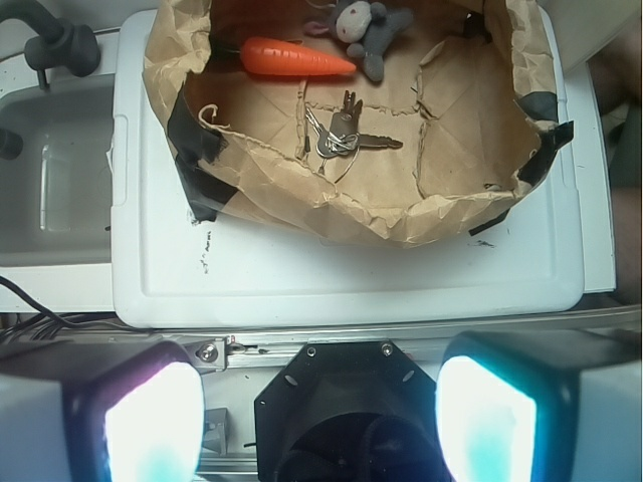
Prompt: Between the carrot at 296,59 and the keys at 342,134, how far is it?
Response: 7.1 cm

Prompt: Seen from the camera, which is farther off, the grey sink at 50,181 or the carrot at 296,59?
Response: the grey sink

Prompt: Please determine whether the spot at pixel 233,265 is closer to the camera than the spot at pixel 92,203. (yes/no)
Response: yes

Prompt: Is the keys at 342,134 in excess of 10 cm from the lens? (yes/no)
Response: yes

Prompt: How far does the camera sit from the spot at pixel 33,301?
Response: 28.9 cm

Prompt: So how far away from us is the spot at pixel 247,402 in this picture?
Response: 27.7 cm

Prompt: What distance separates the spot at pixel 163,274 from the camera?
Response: 28.5 cm

